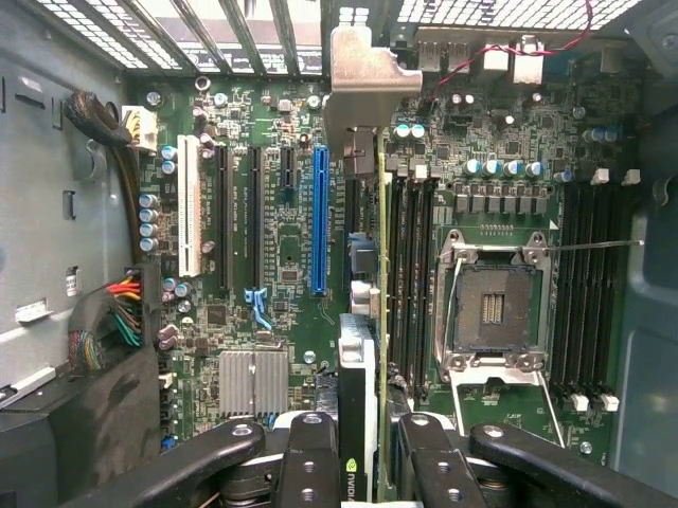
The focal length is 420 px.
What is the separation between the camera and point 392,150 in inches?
10.49

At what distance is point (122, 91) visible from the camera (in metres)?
0.253

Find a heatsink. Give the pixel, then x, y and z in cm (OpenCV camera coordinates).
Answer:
[254, 381], at (-5.5, 8.2, 27.6)

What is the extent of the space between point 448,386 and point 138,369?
7.68 inches

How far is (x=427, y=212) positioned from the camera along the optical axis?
0.267 meters

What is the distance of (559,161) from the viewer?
0.883 ft

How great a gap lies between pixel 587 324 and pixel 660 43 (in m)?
0.168

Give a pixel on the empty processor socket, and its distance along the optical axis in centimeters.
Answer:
(493, 307), 27.8 centimeters

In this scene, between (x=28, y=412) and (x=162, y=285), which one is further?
(x=162, y=285)

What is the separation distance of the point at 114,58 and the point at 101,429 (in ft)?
0.636

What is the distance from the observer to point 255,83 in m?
0.261

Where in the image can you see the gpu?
(363, 318)

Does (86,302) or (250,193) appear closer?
(86,302)

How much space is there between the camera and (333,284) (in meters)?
0.275

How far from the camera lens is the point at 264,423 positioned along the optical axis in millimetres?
280

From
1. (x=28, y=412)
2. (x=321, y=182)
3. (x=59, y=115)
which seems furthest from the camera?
(x=321, y=182)

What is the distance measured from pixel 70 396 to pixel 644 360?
1.057 feet

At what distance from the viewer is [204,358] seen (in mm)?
277

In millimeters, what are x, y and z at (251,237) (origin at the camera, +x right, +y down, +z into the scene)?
(-55, -13, 264)

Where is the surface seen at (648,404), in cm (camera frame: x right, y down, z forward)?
(19.6, 9.2, 26.0)

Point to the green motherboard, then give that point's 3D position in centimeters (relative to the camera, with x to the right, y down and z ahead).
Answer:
(265, 265), at (-4.7, 0.4, 27.2)
